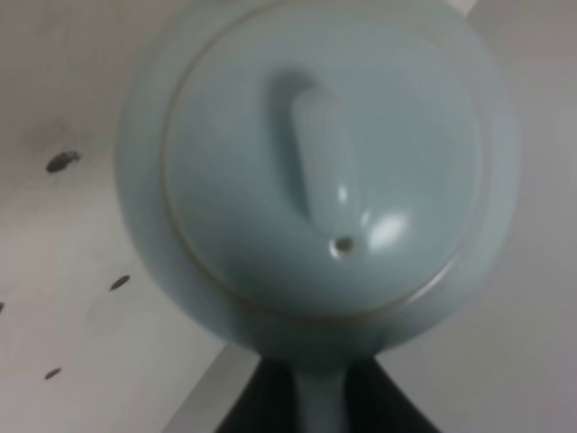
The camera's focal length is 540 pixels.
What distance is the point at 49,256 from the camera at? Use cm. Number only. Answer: 25.4
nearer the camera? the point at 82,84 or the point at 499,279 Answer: point at 82,84
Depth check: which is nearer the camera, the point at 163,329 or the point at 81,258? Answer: point at 81,258
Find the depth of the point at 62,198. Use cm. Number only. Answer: 23.4
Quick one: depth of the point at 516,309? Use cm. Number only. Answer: 43.6
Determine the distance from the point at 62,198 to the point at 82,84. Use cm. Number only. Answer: 5.6
